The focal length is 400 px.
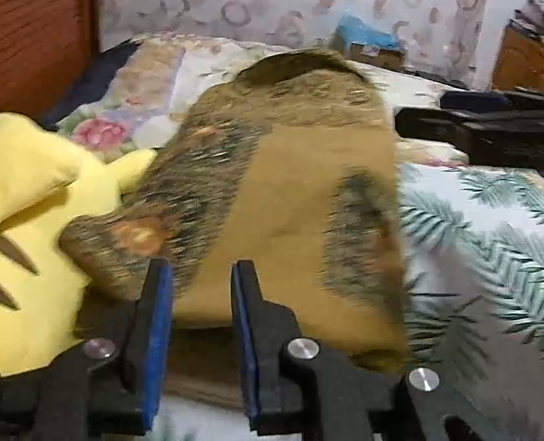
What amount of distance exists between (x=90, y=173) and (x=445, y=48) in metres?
2.086

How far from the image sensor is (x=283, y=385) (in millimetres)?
77

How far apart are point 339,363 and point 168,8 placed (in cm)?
210.9

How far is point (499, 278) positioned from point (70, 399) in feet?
1.039

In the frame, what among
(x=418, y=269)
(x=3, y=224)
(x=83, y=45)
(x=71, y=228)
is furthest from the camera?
(x=83, y=45)

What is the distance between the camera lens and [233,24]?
1864 millimetres

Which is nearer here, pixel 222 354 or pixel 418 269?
pixel 222 354

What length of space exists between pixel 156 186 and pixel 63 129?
0.549m

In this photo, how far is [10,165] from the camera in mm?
339

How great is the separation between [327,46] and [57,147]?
6.067 ft

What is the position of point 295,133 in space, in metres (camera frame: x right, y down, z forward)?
(0.017, -0.062, 0.281)

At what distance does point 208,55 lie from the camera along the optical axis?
46.38 inches

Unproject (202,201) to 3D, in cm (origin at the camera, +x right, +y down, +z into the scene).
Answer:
(-3.9, -1.0, 22.1)

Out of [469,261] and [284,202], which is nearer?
[284,202]

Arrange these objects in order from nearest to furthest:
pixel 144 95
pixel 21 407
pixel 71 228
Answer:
pixel 21 407 → pixel 71 228 → pixel 144 95

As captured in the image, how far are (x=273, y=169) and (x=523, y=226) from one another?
0.276 metres

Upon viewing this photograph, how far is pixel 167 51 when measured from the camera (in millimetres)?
1107

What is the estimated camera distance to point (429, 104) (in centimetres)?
123.5

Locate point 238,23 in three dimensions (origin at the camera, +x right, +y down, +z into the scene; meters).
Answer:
(-0.149, -1.004, 1.860)

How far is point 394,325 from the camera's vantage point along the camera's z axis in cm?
18.8

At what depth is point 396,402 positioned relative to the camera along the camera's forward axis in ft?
0.242

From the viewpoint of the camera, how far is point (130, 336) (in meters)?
0.084
